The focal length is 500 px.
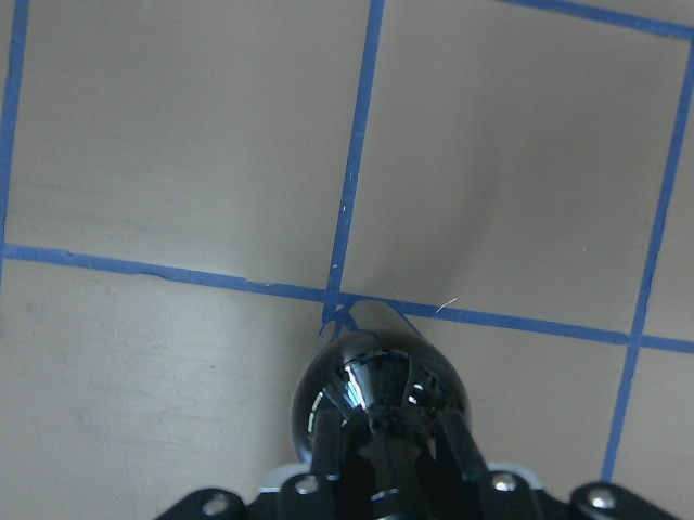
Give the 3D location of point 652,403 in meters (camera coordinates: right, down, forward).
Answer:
(0.242, 0.116, 0.402)

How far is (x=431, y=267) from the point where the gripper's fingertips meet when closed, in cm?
23.0

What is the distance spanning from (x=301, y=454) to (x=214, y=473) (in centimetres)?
22.1

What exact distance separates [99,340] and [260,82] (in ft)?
0.726

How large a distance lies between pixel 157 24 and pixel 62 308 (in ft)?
0.701

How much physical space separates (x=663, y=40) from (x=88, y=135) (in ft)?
1.405

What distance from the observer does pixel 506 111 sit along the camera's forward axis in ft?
1.222

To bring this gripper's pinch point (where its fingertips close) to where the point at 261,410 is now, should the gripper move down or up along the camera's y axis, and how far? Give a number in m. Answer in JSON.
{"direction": "down", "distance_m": 0.056}

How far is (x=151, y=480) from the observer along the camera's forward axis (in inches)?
14.91

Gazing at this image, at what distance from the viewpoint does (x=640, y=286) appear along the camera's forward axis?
15.44 inches

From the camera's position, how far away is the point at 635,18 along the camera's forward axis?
14.68 inches

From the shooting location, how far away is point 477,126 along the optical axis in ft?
1.220

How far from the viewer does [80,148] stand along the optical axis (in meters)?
0.354

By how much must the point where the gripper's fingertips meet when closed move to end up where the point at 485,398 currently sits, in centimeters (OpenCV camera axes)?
(9.2, 5.0, 23.1)

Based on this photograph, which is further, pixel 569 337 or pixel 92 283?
pixel 569 337

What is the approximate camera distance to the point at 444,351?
386mm

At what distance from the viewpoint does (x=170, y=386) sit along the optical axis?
373mm

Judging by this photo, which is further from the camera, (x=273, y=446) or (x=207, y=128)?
(x=273, y=446)

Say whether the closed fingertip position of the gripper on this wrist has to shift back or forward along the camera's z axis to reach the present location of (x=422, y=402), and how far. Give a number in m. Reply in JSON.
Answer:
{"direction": "forward", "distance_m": 0.026}

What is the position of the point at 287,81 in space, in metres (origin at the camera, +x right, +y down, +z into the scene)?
(-0.046, -0.127, 0.359)

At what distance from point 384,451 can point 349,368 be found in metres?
0.048

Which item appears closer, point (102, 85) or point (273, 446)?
point (102, 85)

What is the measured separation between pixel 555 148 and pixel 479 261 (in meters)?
0.102

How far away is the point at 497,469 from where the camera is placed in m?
0.120

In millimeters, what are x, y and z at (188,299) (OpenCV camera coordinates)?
(-120, 30, 368)
